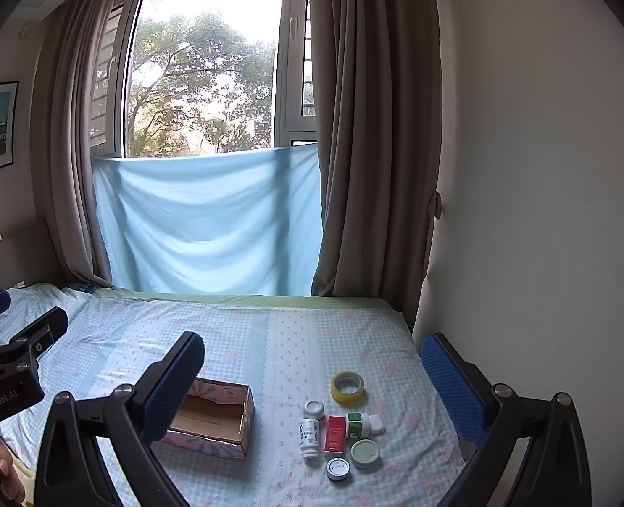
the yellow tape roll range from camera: 675 mm
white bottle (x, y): [310, 437]
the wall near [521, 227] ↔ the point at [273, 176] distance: 971 mm
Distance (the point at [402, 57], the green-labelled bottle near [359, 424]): 1179 mm
